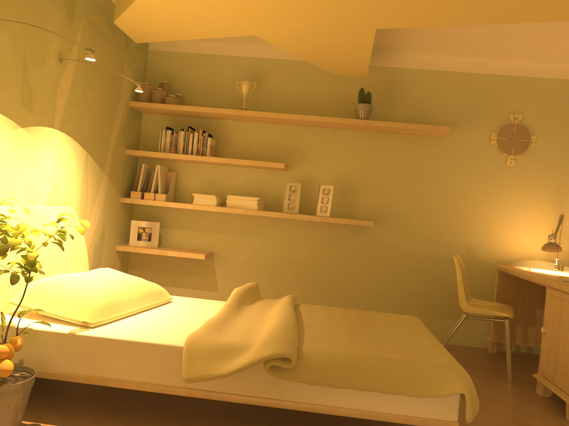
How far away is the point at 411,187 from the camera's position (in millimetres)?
4186

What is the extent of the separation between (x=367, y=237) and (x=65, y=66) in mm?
2617

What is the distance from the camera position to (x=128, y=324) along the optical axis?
7.77 ft

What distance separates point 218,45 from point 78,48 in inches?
55.7

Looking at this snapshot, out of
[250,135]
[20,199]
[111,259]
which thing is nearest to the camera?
[20,199]

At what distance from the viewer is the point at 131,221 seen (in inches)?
162

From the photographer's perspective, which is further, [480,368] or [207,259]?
[207,259]

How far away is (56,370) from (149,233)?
208cm

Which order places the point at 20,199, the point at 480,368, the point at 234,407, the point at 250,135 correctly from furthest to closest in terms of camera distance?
the point at 250,135 → the point at 480,368 → the point at 20,199 → the point at 234,407

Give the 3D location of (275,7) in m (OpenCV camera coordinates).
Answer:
(-0.05, -1.18, 2.81)

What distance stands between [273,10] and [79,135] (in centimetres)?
154

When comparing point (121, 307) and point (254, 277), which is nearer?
point (121, 307)

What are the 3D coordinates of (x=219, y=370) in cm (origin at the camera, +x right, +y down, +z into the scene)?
(-26, 64, 199)

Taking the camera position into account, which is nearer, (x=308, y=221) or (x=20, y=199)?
(x=20, y=199)

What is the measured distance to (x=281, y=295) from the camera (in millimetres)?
4276

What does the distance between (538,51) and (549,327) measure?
212 cm

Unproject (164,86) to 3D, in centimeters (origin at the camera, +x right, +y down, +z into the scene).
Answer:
(-102, -108, 420)

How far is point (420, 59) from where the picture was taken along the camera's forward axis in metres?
4.18

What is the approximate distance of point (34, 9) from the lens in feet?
8.84

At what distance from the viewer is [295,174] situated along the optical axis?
4.26 metres

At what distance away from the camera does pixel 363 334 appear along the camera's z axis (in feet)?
8.05

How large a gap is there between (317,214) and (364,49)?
136 cm

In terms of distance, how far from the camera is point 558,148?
13.4 feet
